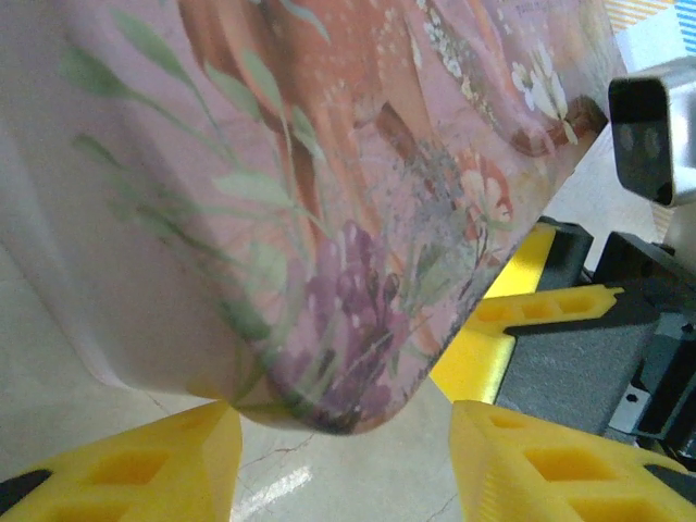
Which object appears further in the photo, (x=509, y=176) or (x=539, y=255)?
(x=539, y=255)

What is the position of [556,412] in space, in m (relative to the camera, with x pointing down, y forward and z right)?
(0.047, 0.132, 0.067)

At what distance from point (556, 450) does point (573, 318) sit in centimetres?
6.6

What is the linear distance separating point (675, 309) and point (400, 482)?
0.380 ft

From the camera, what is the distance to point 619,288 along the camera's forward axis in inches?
5.31

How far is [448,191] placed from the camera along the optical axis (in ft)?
0.255

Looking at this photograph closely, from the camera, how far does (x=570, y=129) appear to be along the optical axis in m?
0.127

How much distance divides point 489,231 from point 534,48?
0.067 m

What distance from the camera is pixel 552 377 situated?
128 mm

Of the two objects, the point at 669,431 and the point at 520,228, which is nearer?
the point at 520,228

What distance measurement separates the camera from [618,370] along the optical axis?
0.410 ft

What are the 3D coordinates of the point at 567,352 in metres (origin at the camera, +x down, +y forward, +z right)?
(0.027, 0.124, 0.066)

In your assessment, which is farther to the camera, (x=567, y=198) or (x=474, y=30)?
(x=567, y=198)

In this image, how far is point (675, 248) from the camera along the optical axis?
158 millimetres

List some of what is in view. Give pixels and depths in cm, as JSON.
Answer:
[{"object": "box", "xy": [326, 218], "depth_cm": 5.9}]

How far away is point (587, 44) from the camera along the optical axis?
158 mm

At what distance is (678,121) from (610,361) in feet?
0.241

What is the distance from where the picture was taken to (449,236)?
77 mm
